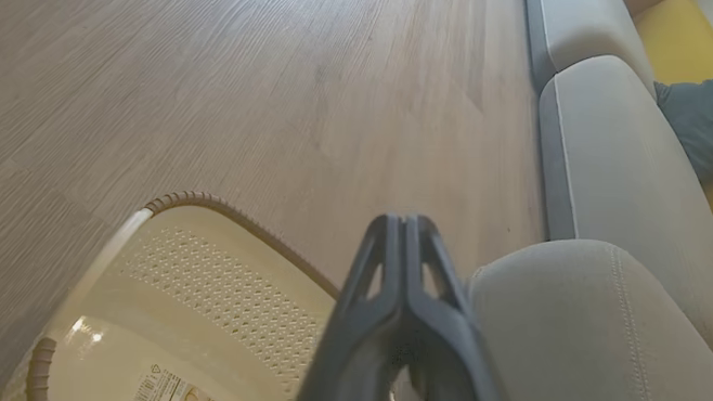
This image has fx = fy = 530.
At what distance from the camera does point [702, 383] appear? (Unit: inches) about 23.7 inches
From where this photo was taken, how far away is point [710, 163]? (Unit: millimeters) about 1611 millimeters
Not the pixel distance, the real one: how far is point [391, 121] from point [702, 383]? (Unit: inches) about 26.5 inches
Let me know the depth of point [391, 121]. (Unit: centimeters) about 103.8 centimeters
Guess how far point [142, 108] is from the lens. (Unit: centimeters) about 63.4 centimeters
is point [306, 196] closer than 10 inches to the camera no
